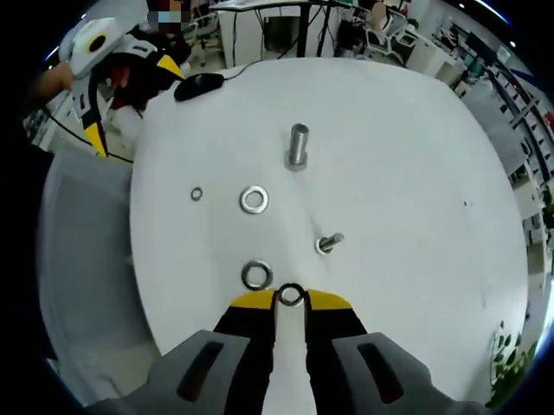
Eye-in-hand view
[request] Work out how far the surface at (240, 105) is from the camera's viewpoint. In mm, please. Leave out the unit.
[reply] 274
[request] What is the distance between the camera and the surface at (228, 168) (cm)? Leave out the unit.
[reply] 23.4
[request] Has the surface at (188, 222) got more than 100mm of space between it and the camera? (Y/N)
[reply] Y.
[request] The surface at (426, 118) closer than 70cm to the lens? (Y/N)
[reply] Y.
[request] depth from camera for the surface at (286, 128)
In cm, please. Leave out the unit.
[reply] 25.8
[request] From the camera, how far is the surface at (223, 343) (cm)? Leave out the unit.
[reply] 5.0
